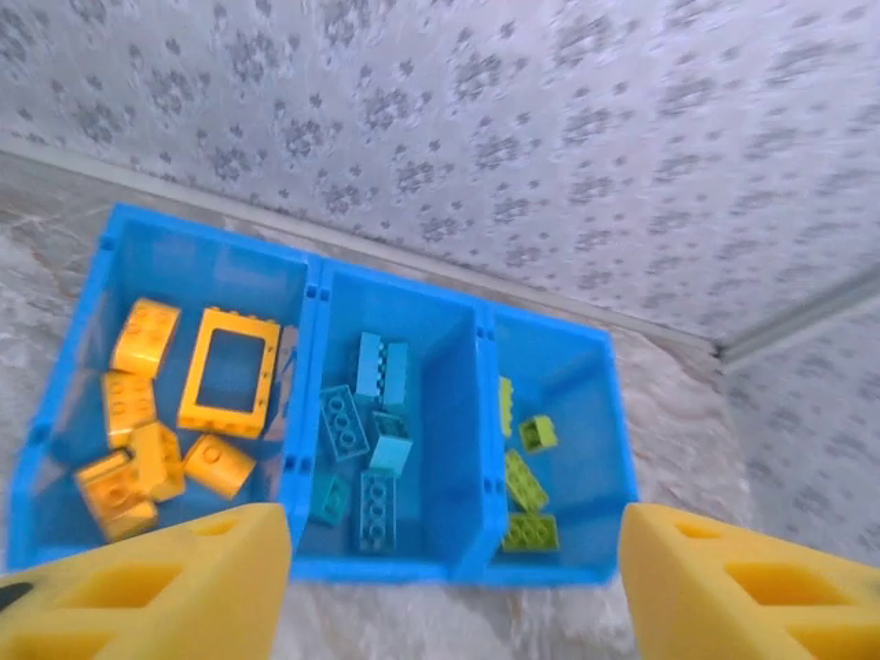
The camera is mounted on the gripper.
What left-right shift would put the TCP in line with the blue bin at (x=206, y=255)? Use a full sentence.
The left/right gap between the gripper fingers and the blue bin at (x=206, y=255) measures 191 mm to the left.

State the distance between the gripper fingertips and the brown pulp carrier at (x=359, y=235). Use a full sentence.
I don't see any brown pulp carrier in this image.

